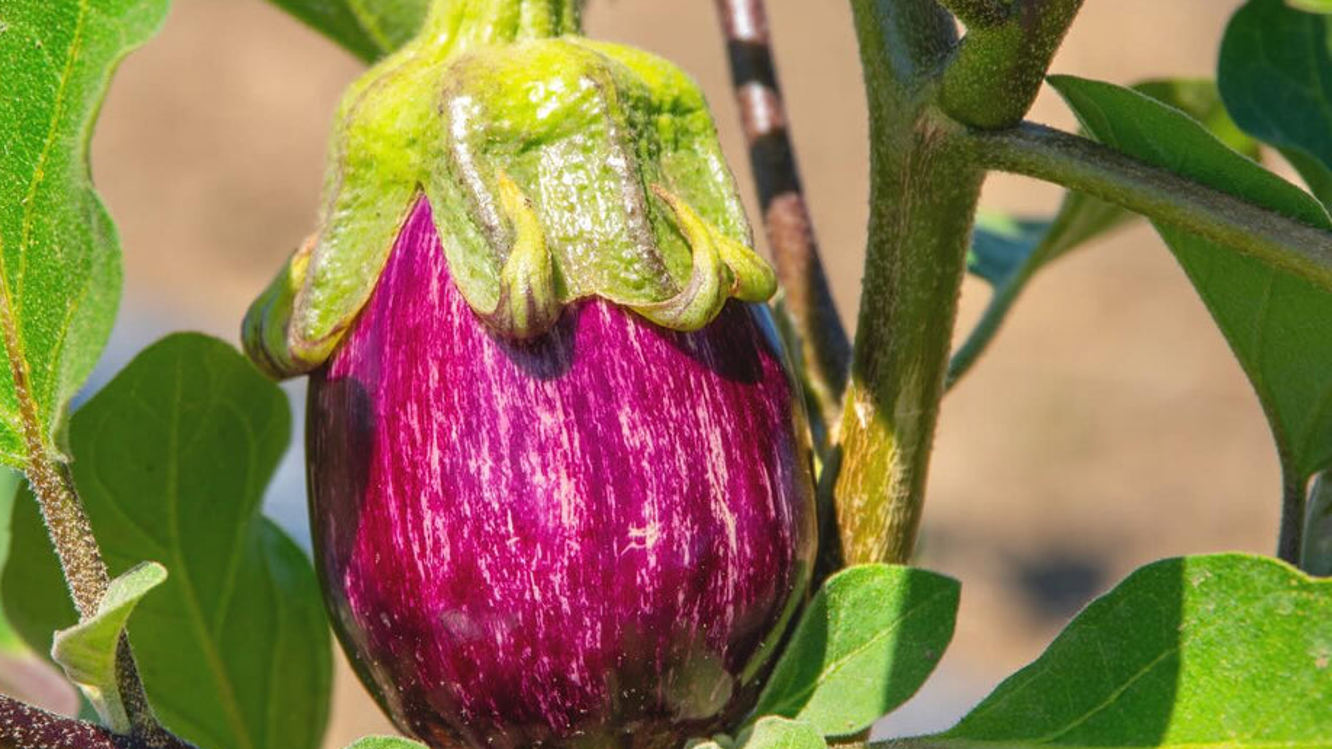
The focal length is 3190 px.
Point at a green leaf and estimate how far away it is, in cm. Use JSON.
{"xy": [216, 561], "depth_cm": 50.7}
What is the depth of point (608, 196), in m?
0.43
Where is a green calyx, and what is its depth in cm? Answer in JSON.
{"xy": [521, 129], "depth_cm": 43.1}
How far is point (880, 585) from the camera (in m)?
0.42
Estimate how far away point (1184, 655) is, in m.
0.41
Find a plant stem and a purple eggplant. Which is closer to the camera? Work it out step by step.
Plant stem: pixel (761, 97), depth: about 54.6 cm
Purple eggplant: pixel (555, 521), depth: about 41.3 cm
Compare the depths: 41.3 < 54.6
Closer to the camera: purple eggplant
